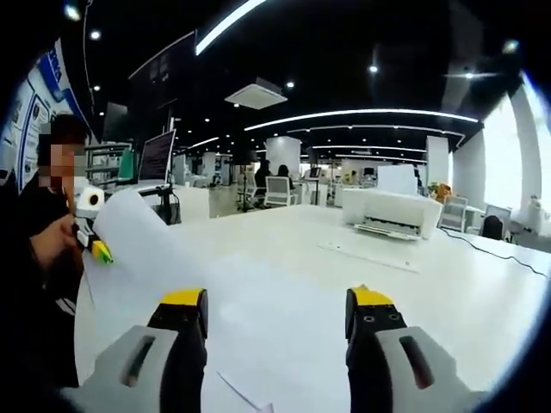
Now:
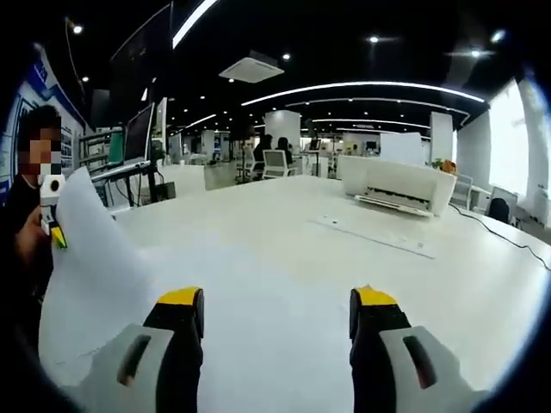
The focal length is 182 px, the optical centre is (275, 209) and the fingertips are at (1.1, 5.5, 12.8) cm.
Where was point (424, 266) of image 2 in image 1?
[413, 280]
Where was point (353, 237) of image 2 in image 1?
[352, 258]
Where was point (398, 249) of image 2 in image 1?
[391, 268]
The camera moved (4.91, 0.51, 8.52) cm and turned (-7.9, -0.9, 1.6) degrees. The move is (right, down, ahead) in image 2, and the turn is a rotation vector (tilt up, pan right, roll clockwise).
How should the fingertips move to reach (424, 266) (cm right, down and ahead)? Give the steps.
Same point in image 1: (413, 280)
Lens distortion: too large to triangulate
Estimated depth ≈ 21.2 cm
Right of the camera ≈ 24.2 cm
Down from the camera ≈ 9.4 cm
Offset = (right, down, depth) - fingertips = (24.2, 9.4, 21.2) - (1.1, 5.5, 12.8) = (23.1, 3.9, 8.4) cm
Would the fingertips close on that exact spot? no
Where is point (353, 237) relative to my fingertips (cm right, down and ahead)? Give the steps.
Same point in image 1: (352, 258)
Lens distortion: small
Without the rotation = (352, 258) rotated by (7.9, 0.9, -1.6) degrees = (354, 230)
Shift in y = 230 - 237 = -7 px, too small to triangulate
Estimated depth ≈ 32.7 cm
Right of the camera ≈ 15.0 cm
Down from the camera ≈ 5.4 cm
Offset = (right, down, depth) - fingertips = (15.0, 5.4, 32.7) - (1.1, 5.5, 12.8) = (13.9, -0.1, 19.9) cm
Would the fingertips close on that exact spot? no
